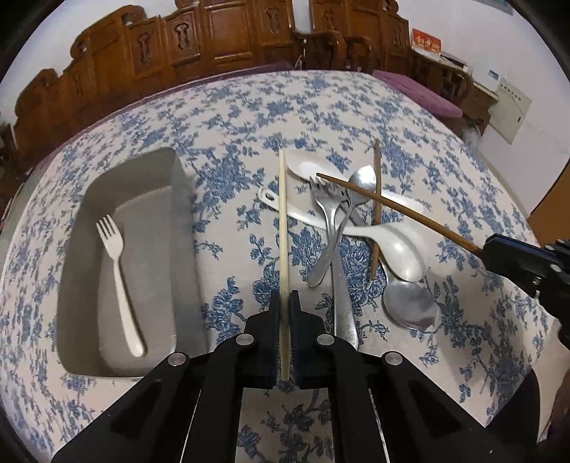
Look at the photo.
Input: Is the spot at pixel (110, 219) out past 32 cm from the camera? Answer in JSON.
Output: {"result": false}
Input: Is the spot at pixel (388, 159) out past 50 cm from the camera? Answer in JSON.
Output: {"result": false}
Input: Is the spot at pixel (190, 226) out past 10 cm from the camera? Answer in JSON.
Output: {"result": true}
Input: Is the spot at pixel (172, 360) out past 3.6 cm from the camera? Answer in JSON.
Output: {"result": true}
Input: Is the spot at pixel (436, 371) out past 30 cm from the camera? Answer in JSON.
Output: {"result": false}
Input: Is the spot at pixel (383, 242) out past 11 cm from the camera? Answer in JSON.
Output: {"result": true}
